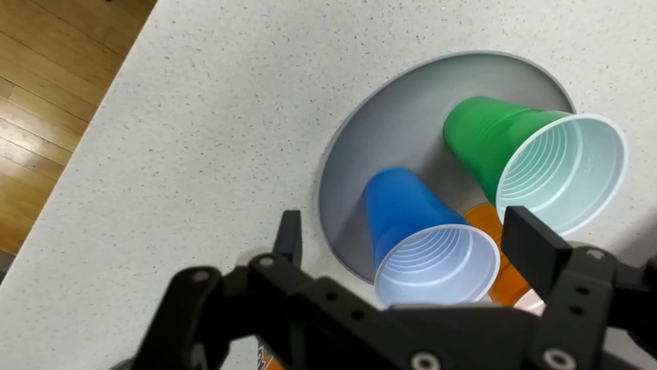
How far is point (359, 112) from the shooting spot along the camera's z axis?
0.32 metres

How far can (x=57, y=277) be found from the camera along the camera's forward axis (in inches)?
14.10

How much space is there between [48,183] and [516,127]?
1.41 m

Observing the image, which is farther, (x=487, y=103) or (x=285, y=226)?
(x=487, y=103)

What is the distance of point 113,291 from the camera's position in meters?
0.38

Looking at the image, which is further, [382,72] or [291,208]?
[291,208]

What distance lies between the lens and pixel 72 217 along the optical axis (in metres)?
0.33

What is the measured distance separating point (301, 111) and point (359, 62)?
0.06 meters

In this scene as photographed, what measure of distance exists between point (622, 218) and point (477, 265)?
0.28 metres

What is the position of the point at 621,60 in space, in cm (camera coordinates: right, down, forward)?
(26.8, -11.1, 34.6)

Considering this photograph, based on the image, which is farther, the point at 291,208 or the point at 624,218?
the point at 624,218

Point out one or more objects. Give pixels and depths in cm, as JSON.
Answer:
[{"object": "green cup", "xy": [487, 135], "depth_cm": 27.0}, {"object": "blue cup", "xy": [403, 216], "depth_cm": 27.7}, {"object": "plate", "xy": [400, 129], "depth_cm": 33.9}]

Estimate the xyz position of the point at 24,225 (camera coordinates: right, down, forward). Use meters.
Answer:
(-1.034, 0.150, 1.263)

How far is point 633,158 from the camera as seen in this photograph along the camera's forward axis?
407mm

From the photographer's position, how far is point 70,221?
1.092 feet

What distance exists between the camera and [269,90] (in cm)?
30.6

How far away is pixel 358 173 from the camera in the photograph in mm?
353

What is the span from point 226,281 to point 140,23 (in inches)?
44.47
